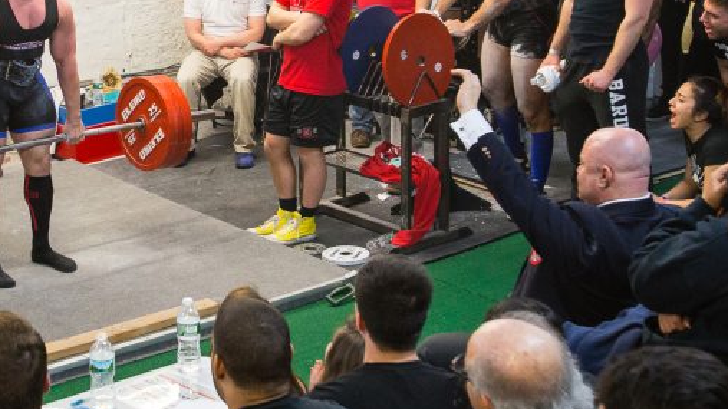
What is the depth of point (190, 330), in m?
4.215
